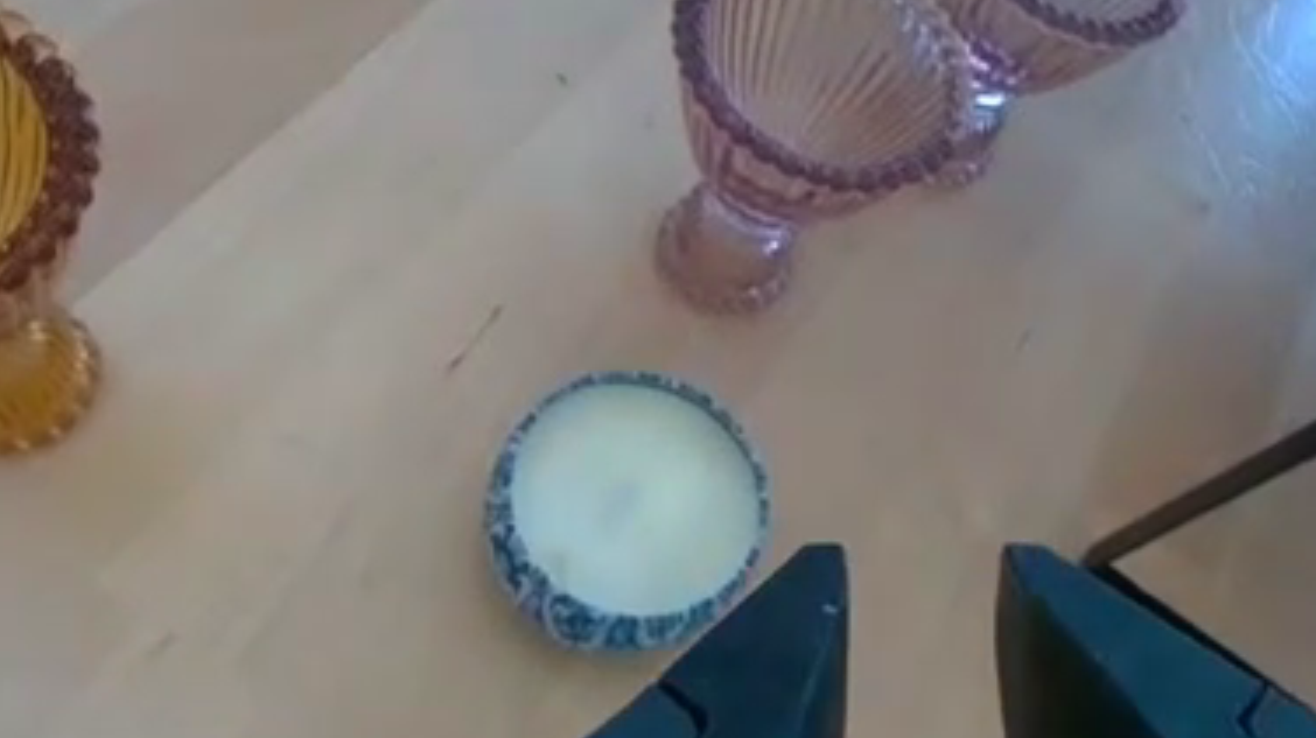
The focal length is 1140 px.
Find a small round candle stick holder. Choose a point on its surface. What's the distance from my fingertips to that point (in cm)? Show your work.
Where the fingertips would meet: pixel (917, 594), depth ≈ 11.0 cm
Small round candle stick holder: pixel (820, 47), depth ≈ 27.3 cm
Forward = object depth − fingertip depth = 27.3 − 11.0 = 16.3 cm
Right of the fingertips ≈ -0.8 cm
Down from the fingertips ≈ -10.3 cm
Straight-line distance = √(forward² + right² + down²) = √(16.3² + (-0.8)² + (-10.3)²) = 19.3 cm
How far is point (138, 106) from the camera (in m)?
0.28
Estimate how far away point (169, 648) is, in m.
0.24
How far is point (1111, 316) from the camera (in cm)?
36.2
